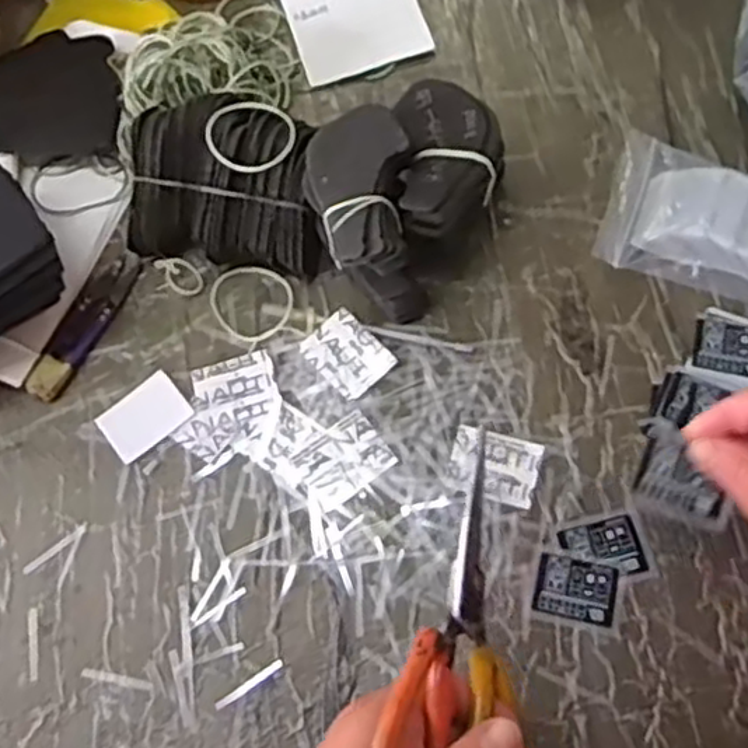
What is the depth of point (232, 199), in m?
0.489
